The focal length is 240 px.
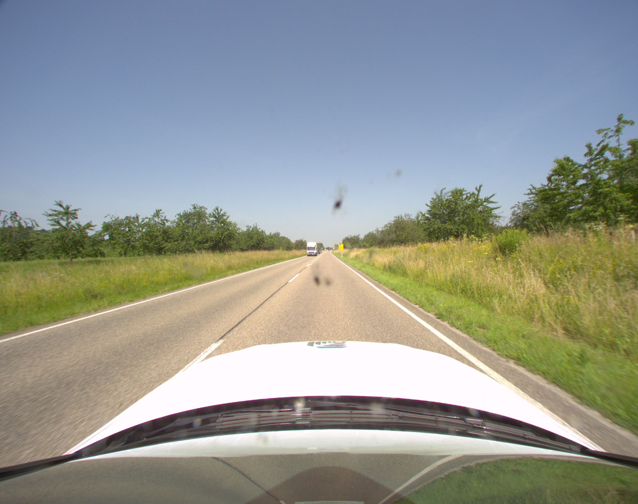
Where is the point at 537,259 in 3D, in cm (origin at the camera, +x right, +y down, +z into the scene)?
(636, 26, 708)

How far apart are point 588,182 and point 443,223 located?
655 inches

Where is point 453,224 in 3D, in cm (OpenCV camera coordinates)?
(1509, -303, 2781)

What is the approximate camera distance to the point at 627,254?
197 inches

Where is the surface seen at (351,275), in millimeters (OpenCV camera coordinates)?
(1748, 1480, 14646)

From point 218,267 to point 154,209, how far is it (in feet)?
80.2

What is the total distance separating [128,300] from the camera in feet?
24.6

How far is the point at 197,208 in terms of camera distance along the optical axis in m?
50.9

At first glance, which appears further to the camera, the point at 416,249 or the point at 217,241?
the point at 217,241

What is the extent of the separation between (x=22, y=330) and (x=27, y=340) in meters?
1.07

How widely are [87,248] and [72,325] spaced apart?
16898 mm

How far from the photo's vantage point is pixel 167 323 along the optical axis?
17.0 feet

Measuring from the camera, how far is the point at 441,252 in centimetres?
1185

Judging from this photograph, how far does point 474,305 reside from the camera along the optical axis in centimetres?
629

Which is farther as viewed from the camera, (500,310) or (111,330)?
(500,310)

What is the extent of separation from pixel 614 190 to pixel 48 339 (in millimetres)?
19854

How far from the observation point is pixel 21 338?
167 inches

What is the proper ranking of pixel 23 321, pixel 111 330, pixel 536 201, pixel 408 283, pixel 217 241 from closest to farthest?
pixel 111 330, pixel 23 321, pixel 408 283, pixel 536 201, pixel 217 241

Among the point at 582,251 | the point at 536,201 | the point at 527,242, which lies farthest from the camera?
the point at 536,201

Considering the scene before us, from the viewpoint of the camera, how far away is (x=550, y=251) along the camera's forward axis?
272 inches

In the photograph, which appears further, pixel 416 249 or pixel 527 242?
pixel 416 249

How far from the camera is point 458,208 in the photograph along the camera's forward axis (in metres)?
26.7

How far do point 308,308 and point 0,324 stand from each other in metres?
6.50
